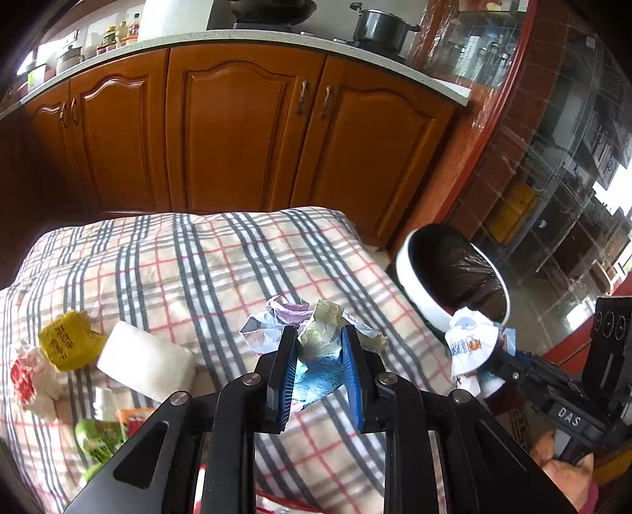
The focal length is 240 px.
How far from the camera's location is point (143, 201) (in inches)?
31.46

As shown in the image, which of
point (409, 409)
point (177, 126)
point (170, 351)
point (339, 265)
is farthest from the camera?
point (177, 126)

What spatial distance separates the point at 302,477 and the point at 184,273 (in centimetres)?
24.0

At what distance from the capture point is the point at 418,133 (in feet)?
2.348

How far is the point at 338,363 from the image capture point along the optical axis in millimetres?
111

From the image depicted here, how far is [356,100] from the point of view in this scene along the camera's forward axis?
0.626 metres

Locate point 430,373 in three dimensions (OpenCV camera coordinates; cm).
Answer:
(12.7, 11.6, 24.3)

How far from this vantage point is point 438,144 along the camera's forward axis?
76.7 cm

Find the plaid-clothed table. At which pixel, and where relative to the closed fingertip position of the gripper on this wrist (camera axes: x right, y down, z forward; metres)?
(205, 253), offset (-0.135, -0.055, 0.147)

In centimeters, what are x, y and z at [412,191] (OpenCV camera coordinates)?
(37.0, -31.0, 88.8)

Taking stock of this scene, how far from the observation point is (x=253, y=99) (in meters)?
0.597

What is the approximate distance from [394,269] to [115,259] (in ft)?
1.269

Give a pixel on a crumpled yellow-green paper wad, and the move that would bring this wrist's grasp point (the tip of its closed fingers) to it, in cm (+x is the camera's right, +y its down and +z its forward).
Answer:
[322, 328], offset (0.2, -0.8, -1.7)

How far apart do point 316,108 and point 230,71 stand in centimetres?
29.5

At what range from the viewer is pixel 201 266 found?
265 mm

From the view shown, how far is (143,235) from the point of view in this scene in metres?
0.342

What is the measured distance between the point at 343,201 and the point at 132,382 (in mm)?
889

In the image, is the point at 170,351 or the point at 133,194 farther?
the point at 133,194

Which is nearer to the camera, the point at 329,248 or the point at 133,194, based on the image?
the point at 329,248
